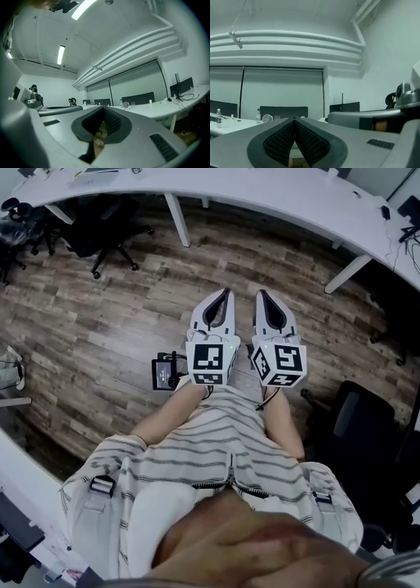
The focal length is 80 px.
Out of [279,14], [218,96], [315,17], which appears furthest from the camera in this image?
[315,17]

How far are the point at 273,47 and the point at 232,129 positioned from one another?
57.29 inches

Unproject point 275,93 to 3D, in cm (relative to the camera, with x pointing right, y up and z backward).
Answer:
(-77.0, -20.5, -147.2)

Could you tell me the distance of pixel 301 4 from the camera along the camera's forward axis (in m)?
1.49

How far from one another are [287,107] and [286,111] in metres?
0.06

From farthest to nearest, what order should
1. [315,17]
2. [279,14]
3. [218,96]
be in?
[315,17], [279,14], [218,96]

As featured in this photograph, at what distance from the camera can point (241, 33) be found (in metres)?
0.72

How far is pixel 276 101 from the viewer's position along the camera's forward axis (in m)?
1.46

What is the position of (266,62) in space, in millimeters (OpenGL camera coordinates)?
(-895, 398, -1313)

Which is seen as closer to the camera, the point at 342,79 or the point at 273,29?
the point at 273,29

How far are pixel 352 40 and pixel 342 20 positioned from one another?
70.1 centimetres

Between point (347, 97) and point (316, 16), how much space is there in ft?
7.03

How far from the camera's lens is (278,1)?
1270 millimetres

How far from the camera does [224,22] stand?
888 millimetres

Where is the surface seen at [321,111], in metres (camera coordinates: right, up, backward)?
(0.145, -0.588, -1.754)

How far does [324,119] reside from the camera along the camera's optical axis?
4.378 feet

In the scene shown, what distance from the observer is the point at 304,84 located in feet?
5.63

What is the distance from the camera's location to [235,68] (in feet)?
3.95

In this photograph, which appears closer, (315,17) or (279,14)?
(279,14)

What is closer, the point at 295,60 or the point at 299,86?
the point at 295,60

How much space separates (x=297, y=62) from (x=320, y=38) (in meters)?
0.62

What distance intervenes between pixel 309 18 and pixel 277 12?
0.83m

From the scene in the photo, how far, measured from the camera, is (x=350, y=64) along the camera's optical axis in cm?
201.2
